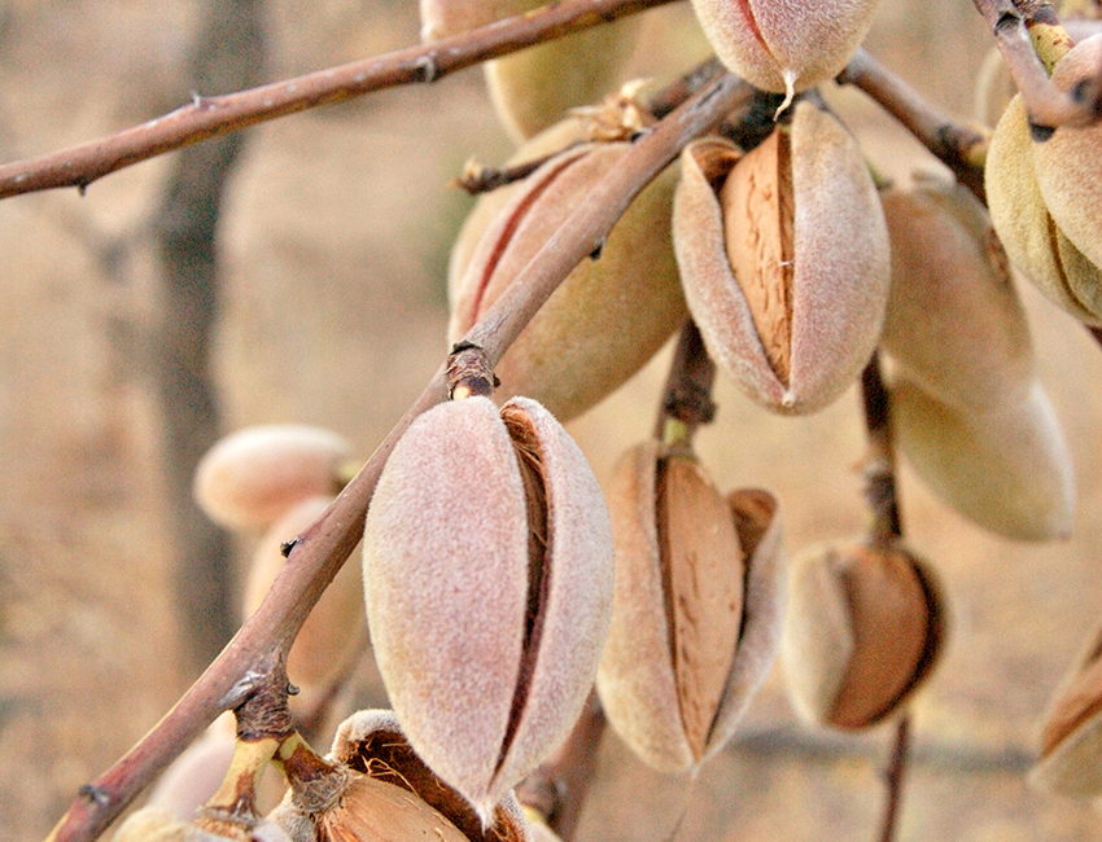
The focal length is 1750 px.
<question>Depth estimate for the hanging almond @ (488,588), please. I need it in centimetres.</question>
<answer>15.1 centimetres</answer>
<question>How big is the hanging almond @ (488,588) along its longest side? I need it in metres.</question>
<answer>0.036 metres</answer>
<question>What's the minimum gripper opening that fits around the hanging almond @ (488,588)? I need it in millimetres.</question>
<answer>21 millimetres</answer>
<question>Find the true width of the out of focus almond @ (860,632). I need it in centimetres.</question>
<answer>2.1 centimetres</answer>
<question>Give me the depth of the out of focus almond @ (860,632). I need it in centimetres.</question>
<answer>23.6 centimetres</answer>
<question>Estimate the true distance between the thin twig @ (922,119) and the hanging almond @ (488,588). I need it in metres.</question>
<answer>0.084 metres</answer>
